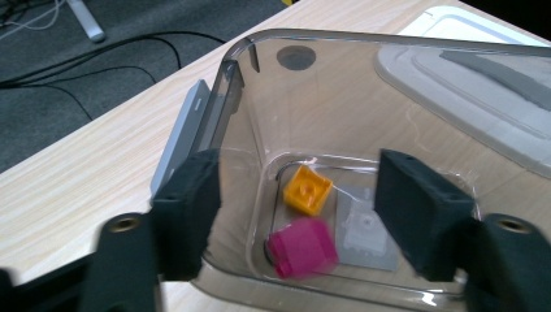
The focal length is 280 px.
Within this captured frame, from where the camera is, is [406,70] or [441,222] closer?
[441,222]

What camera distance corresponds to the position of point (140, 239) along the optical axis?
6.1 cm

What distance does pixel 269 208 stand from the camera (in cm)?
26.0

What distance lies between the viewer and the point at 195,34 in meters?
1.369

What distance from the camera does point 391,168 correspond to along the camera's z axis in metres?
0.092

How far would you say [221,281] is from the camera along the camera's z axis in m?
0.112

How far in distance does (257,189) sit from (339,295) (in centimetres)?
16.5

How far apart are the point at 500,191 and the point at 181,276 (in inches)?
11.63

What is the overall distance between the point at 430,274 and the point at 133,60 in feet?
4.867

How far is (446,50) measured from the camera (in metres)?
0.174

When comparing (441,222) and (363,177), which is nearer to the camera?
(441,222)

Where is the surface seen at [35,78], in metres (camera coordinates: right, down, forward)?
(-1.082, -0.350, 1.263)

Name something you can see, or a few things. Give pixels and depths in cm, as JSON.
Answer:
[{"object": "bin", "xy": [233, 78], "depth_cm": 17.7}, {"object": "orange brick", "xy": [307, 190], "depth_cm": 24.1}, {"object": "magenta brick", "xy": [303, 248], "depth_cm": 21.1}]

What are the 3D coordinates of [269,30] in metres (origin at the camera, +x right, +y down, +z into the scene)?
(-0.004, -0.084, 0.188)

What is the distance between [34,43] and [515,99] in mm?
1873

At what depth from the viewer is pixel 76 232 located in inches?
10.13

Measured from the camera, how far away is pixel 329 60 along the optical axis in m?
0.195

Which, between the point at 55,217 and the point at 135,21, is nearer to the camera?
the point at 55,217
